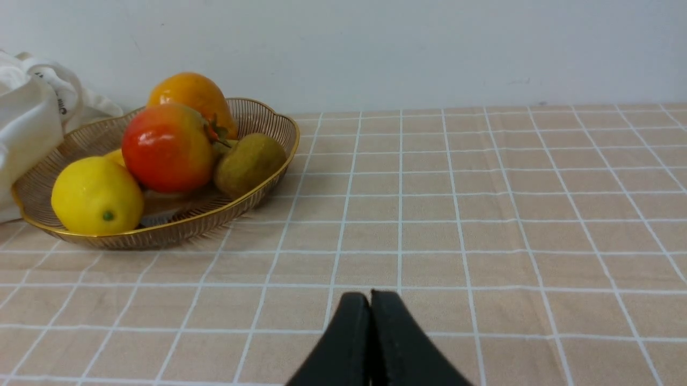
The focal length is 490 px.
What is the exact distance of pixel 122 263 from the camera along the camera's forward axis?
1.248 feet

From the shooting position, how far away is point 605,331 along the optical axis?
11.71 inches

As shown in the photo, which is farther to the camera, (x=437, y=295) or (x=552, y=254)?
(x=552, y=254)

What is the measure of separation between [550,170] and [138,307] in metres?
0.365

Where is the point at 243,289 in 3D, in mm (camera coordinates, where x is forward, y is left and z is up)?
(348, 79, -62)

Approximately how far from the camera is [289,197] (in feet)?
1.453

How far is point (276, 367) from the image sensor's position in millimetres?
291

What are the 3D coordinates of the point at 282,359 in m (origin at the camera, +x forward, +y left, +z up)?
(0.295, 0.043, -0.096)

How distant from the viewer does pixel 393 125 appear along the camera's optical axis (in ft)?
1.803

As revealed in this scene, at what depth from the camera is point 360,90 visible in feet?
1.896

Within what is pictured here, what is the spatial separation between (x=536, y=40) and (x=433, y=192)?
0.744 ft

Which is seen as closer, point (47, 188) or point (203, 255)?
point (203, 255)

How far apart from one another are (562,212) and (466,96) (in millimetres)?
221

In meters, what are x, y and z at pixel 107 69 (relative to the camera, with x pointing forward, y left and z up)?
(0.595, 0.299, 0.161)

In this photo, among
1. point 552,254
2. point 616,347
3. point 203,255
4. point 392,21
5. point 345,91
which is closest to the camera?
point 616,347

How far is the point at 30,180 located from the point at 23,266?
0.079 m

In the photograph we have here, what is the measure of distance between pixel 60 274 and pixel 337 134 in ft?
0.969

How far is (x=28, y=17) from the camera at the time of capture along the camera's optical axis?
563mm

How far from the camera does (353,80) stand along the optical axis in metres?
0.571

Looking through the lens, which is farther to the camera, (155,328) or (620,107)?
(620,107)

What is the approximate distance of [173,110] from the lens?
397 mm

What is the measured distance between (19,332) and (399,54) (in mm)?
434

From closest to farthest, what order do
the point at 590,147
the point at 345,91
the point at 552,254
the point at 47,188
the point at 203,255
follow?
the point at 552,254, the point at 203,255, the point at 47,188, the point at 590,147, the point at 345,91
